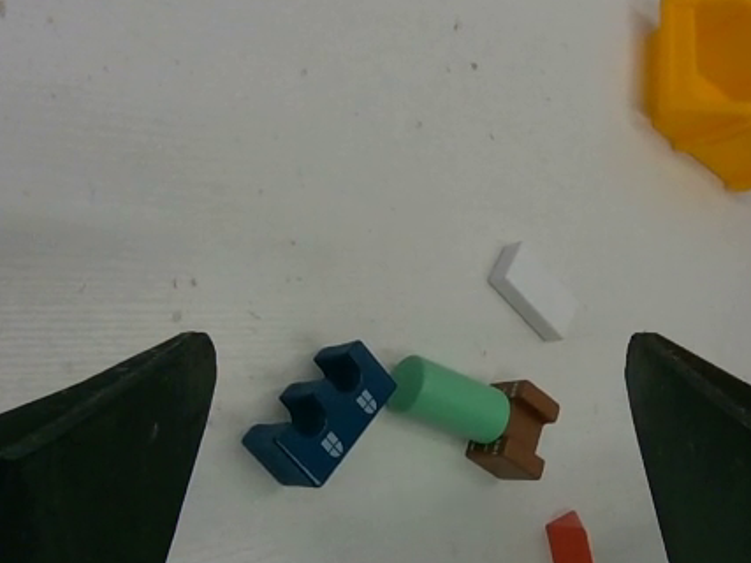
If a level laser beam moves downward across the image from its top, which of the white block at (519,278) or the green cylinder at (437,394) does it cross first? Answer: the white block
If I slice the image with a vertical cut through the gripper, which piece, right or left, would contain the blue block at (331,410)? Answer: left
If the gripper were directly over the brown block at (512,456) but should be over the blue block at (331,410), which way should it shift to correct the error, left or right? Answer: left
If every pixel's x were replaced by width minus x, which side would the brown block at (512,456) land on, right or left? Answer: left
